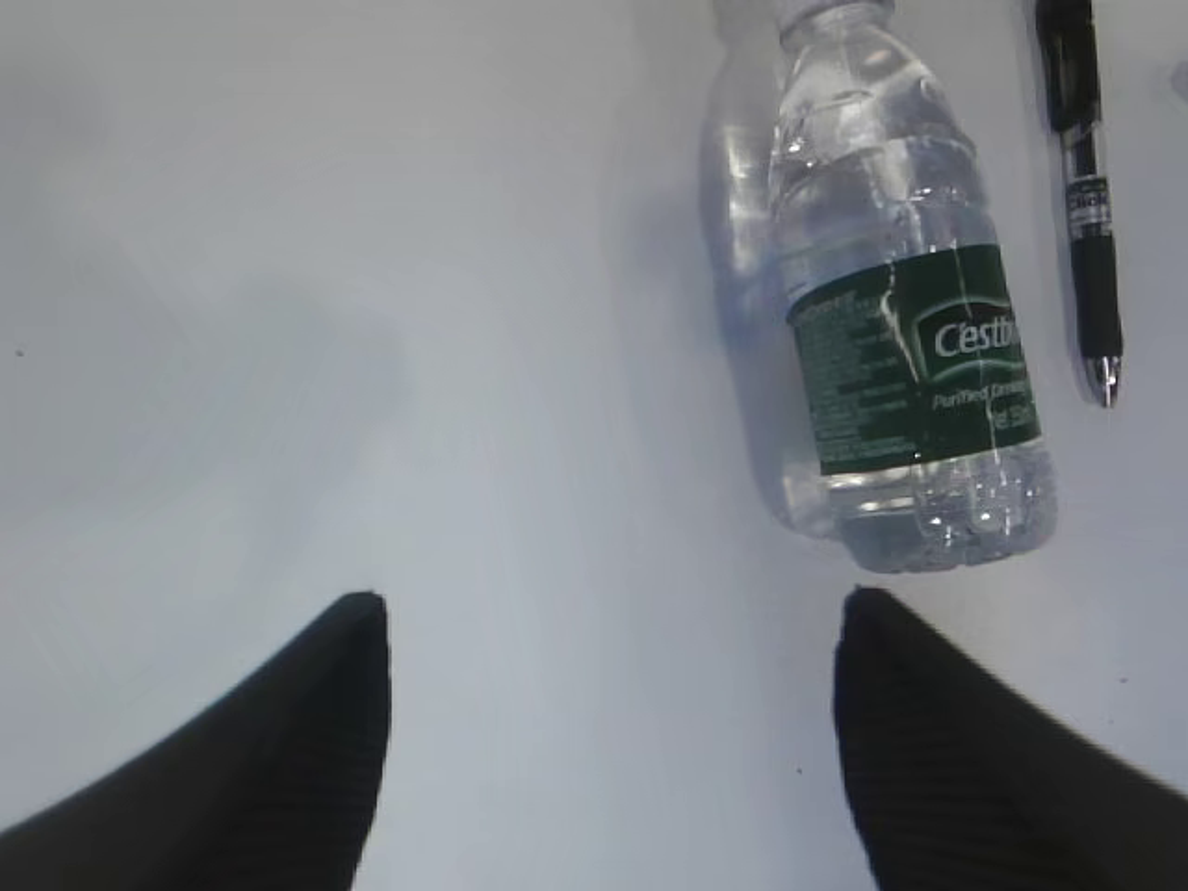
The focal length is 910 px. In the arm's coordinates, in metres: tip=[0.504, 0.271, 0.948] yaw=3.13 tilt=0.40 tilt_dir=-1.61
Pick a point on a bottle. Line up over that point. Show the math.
Bottle: at (925, 418)
Where the gripper would land: (597, 530)
Offset right in the image: about 0.085 m
Offset up in the image: about 0.036 m
Image right, in the arm's axes = (cos(yaw), sin(yaw)) = (cos(3.13), sin(3.13)) = (-1.000, 0.012)
Image up, in the arm's axes = (-sin(yaw), cos(yaw)) = (-0.012, -1.000)
Move = offset right * image right + offset up * image up = 0.085 * (-1.000, 0.012) + 0.036 * (-0.012, -1.000) = (-0.085, -0.035) m
New position = tip + move = (0.504, 0.271) + (-0.085, -0.035) = (0.419, 0.236) m
Length of the move = sqrt((-0.085)^2 + (-0.035)^2) = 0.092 m
Lined up to begin with (within 0.02 m)? 0.092 >= 0.02, so no
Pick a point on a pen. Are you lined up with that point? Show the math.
Pen: at (1090, 227)
Where the gripper would land: (597, 530)
Offset right in the image: about 0.154 m
Offset up in the image: about 0.098 m
Image right, in the arm's axes = (cos(yaw), sin(yaw)) = (cos(3.13), sin(3.13)) = (-1.000, 0.012)
Image up, in the arm's axes = (-sin(yaw), cos(yaw)) = (-0.012, -1.000)
Move = offset right * image right + offset up * image up = 0.154 * (-1.000, 0.012) + 0.098 * (-0.012, -1.000) = (-0.155, -0.096) m
New position = tip + move = (0.504, 0.271) + (-0.155, -0.096) = (0.349, 0.175) m
Length of the move = sqrt((-0.155)^2 + (-0.096)^2) = 0.182 m
Lined up (within 0.02 m)? 0.182 >= 0.02, so no
